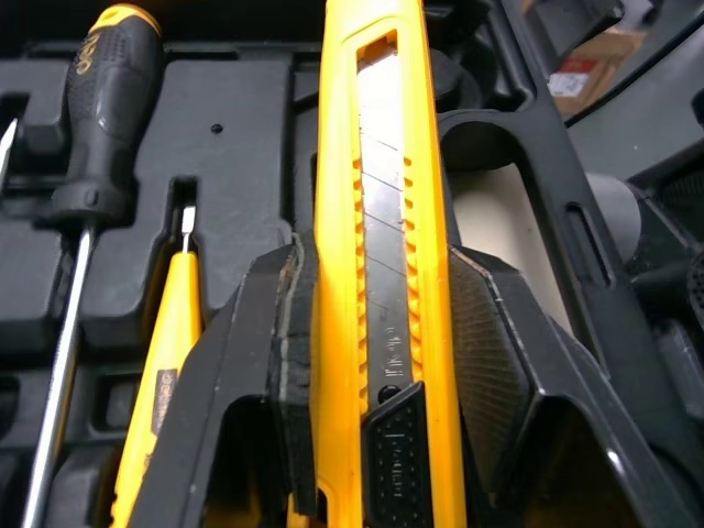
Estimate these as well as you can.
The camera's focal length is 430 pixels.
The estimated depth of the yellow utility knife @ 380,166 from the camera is 0.098 metres.
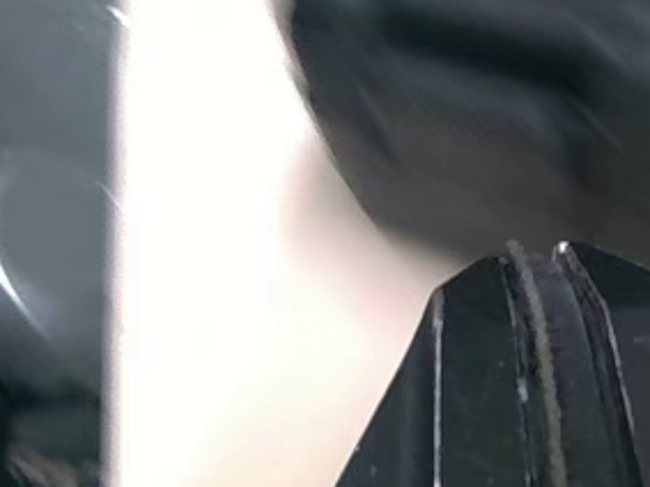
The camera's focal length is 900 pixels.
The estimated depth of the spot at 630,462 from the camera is 0.061 metres.
